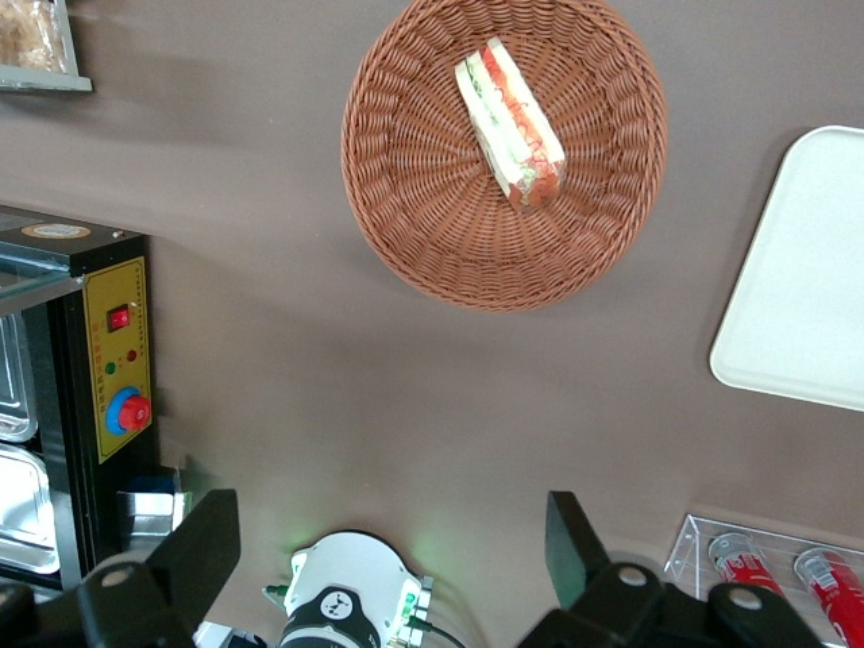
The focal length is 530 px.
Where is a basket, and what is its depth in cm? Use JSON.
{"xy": [405, 216], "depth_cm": 54.4}
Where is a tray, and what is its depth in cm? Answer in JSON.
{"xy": [803, 284], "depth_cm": 52.2}
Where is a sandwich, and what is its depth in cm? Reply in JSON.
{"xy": [510, 124], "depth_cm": 42.0}
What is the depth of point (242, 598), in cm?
80.8
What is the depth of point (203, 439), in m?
0.709
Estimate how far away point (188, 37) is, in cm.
53.0
